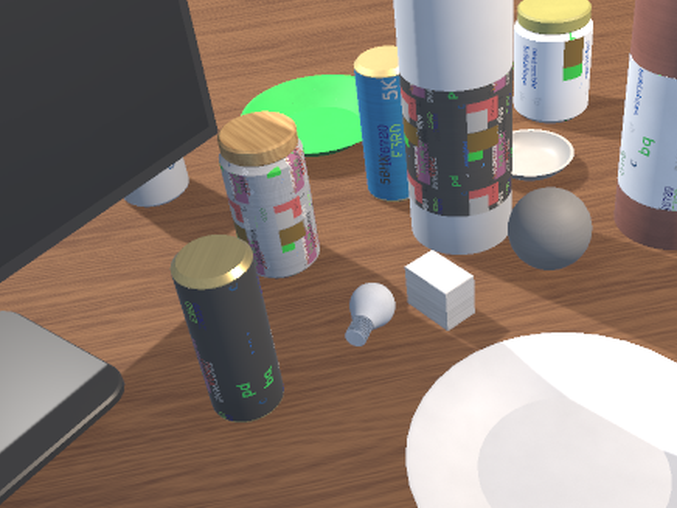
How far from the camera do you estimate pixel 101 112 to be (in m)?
0.666

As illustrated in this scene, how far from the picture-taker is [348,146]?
881mm

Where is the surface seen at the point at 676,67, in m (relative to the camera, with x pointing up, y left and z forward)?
(0.133, -0.241, 0.623)

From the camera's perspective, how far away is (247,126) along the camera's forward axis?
2.293 feet

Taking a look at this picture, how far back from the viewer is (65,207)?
66.6cm

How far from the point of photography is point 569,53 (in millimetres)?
839

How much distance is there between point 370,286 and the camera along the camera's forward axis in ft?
2.212

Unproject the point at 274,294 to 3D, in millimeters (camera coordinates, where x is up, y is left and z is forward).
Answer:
(-34, 53, 735)

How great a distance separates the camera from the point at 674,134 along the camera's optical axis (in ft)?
2.146

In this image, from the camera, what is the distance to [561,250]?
678 millimetres

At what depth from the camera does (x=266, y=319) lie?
59.5 centimetres
